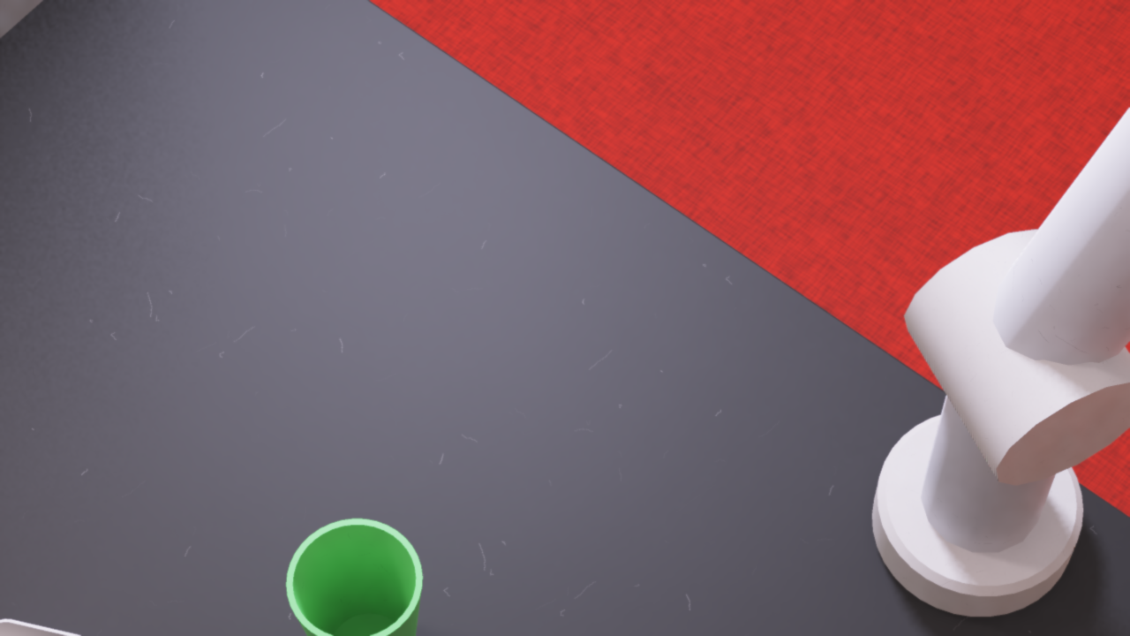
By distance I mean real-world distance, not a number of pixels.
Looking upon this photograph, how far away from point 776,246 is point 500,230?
0.826 m

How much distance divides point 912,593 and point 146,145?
0.508m

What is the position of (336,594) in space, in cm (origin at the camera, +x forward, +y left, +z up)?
(127.8, 11.6, -14.1)

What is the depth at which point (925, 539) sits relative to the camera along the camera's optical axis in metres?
1.289

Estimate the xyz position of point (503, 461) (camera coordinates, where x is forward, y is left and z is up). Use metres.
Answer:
(1.352, 0.033, -0.077)

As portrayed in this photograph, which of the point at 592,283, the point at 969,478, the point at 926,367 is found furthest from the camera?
the point at 926,367

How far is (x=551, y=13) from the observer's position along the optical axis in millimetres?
2344

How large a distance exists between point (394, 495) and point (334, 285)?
0.135 meters

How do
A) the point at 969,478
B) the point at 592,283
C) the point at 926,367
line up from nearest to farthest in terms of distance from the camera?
the point at 969,478 → the point at 592,283 → the point at 926,367

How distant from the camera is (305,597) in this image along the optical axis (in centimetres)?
124.4

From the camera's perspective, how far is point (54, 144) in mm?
1453

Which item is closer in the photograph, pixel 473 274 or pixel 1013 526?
pixel 1013 526

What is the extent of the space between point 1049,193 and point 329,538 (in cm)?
116.8

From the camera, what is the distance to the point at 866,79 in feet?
7.562

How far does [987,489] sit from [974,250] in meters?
0.137

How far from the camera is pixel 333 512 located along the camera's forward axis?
1.337 metres

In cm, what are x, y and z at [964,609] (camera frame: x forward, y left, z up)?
(129.5, -20.6, -15.0)

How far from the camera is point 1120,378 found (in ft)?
3.683

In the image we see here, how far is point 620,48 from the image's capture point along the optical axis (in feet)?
7.625

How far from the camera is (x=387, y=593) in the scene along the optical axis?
4.205 ft

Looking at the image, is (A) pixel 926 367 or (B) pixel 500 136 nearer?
(B) pixel 500 136

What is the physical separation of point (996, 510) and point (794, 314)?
0.659 ft

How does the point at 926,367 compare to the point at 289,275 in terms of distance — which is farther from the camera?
the point at 926,367
